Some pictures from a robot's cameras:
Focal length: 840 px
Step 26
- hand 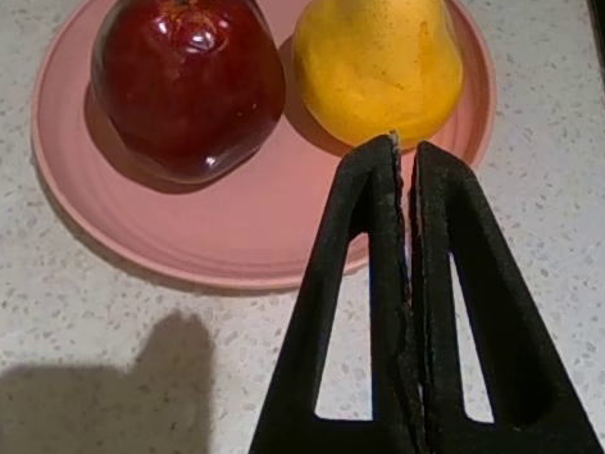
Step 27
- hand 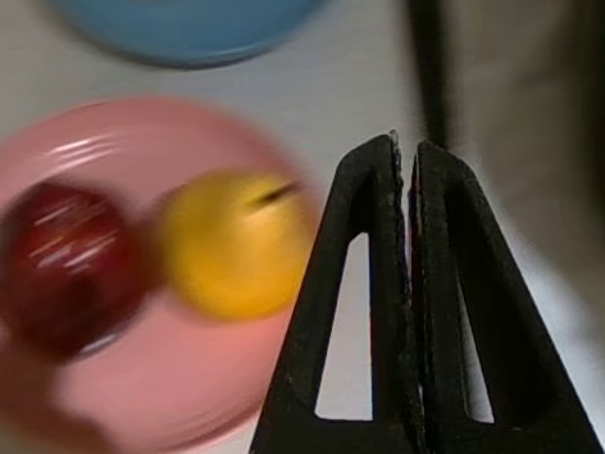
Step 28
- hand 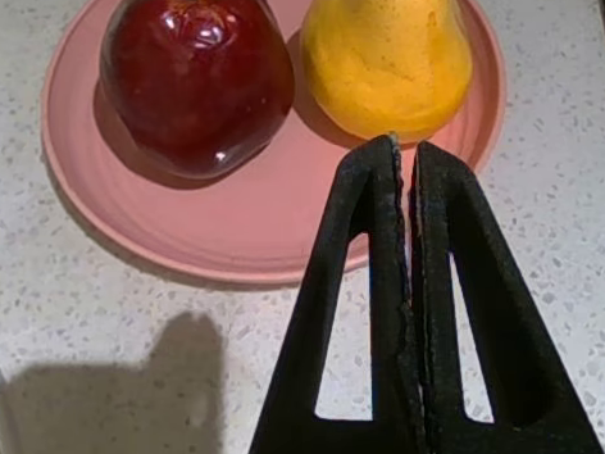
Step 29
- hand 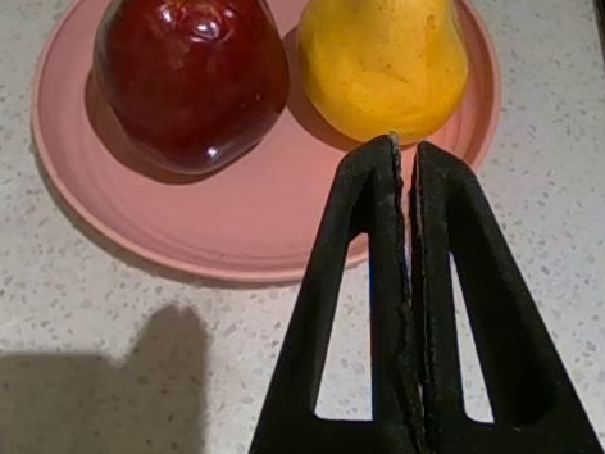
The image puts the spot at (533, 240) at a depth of 33.2 centimeters.
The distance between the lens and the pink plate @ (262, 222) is 32.4 centimeters.
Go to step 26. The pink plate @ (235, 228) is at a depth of 32.6 centimeters.
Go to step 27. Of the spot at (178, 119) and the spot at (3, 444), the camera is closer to the spot at (3, 444).
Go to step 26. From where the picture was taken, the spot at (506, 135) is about 36.3 centimeters away.
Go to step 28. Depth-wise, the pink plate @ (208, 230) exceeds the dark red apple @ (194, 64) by 4.3 centimeters.
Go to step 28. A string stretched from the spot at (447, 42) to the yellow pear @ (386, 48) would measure 2.4 centimeters.
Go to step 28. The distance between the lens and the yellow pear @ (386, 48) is 30.0 centimeters.
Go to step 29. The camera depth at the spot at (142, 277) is 31.7 centimeters.
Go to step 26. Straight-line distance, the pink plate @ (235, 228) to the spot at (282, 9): 12.3 centimeters.
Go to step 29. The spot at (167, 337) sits 30.6 centimeters from the camera.
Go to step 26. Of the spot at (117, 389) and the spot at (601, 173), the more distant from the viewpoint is the spot at (601, 173).
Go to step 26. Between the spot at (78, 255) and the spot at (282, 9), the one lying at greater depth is the spot at (282, 9).
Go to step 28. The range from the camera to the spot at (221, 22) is 28.2 centimeters.
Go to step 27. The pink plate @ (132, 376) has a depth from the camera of 38.3 centimeters.
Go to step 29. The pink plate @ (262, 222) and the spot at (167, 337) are 5.7 centimeters apart.
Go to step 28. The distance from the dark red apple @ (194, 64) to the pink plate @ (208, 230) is 7.1 centimeters.
